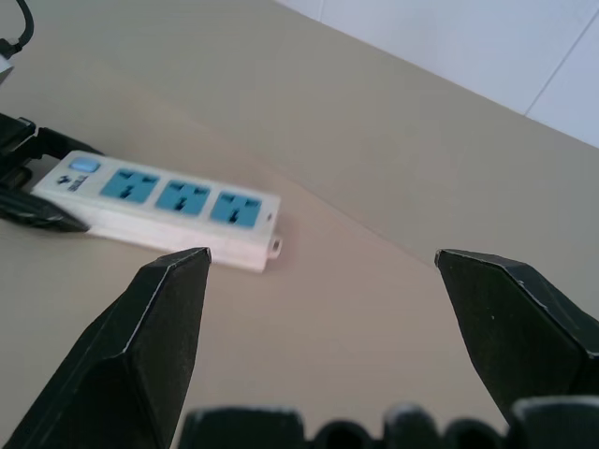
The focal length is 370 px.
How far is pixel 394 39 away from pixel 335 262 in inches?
15.90

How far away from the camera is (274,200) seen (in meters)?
0.303

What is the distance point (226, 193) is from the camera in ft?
0.970

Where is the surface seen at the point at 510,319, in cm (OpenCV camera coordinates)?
(4.2, 1.9, 7.1)

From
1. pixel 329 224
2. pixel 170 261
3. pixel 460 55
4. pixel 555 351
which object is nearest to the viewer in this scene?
pixel 555 351

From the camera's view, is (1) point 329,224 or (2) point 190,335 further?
(1) point 329,224

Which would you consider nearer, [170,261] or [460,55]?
[170,261]

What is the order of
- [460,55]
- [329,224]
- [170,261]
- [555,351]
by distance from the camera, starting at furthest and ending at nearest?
[460,55]
[329,224]
[170,261]
[555,351]

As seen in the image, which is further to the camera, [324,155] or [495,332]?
[324,155]

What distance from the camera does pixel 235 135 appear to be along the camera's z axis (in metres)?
0.405

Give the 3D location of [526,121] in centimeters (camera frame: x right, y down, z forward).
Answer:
(34.0, -14.9, 54.4)

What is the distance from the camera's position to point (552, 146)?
20.05 inches

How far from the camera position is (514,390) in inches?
2.79

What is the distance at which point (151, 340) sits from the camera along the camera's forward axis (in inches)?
2.50

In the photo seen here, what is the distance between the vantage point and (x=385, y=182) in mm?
395

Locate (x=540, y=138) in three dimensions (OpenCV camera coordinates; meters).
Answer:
(0.343, -0.117, 0.518)

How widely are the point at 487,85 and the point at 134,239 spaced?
50.1 cm

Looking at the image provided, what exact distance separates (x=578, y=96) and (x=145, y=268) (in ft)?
1.914

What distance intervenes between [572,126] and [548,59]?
0.314 ft

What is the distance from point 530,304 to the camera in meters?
0.066

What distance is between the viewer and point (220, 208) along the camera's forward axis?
284 mm

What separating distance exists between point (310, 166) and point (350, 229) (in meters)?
0.086

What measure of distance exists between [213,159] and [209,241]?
12.2cm
